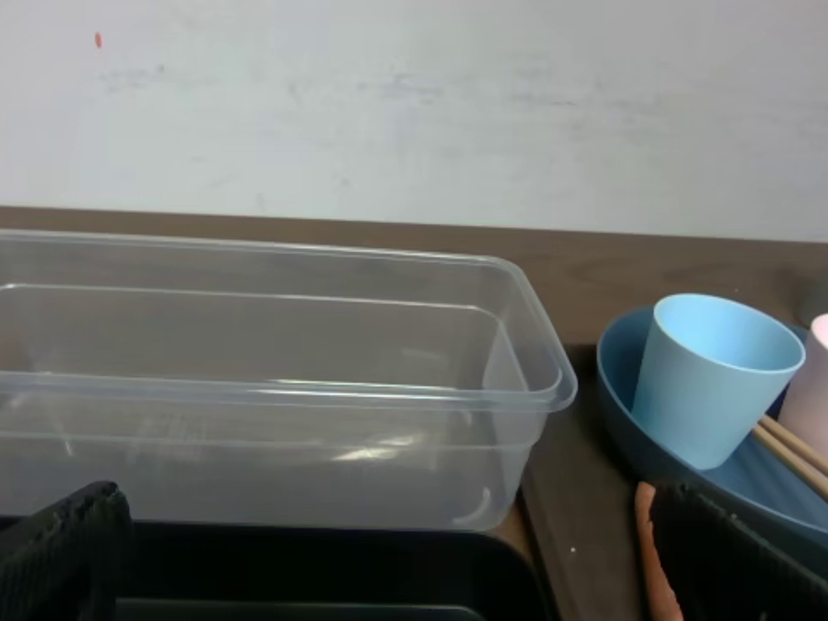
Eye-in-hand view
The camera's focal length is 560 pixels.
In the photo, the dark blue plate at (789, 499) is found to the right of the gripper.
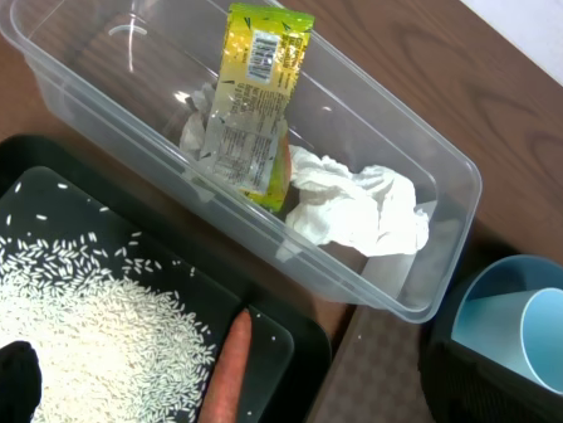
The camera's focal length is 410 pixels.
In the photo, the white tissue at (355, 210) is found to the right of the gripper.
